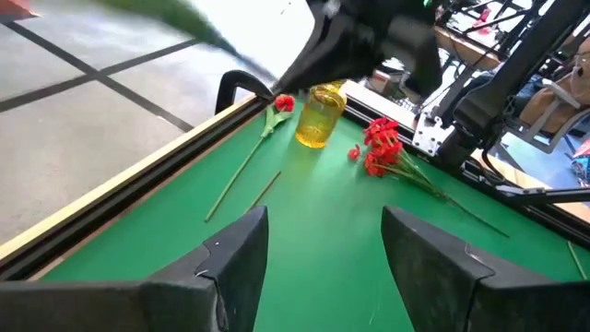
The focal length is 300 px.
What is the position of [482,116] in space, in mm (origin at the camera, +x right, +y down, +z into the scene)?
(321, -91, 515)

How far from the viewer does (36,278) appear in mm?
265

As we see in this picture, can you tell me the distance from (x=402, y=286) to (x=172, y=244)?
29.4cm

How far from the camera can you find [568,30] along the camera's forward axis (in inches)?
16.83

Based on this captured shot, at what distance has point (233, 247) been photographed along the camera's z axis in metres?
0.073

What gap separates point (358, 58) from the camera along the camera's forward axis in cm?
26.5

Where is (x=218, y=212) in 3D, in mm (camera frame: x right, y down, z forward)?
(-100, 54, 373)

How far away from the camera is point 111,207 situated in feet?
1.046

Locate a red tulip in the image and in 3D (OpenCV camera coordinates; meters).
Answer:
(283, 104), at (-0.027, -0.120, 0.555)

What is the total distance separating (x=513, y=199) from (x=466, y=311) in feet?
2.105

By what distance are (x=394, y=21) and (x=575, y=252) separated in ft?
1.976

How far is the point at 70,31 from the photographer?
204.6 cm

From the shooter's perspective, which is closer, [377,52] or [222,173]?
[377,52]

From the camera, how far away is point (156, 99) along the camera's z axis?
1819 millimetres

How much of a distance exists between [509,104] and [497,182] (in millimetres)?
169

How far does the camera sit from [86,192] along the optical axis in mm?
1244

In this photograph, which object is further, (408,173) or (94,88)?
(94,88)

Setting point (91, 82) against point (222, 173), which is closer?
point (222, 173)
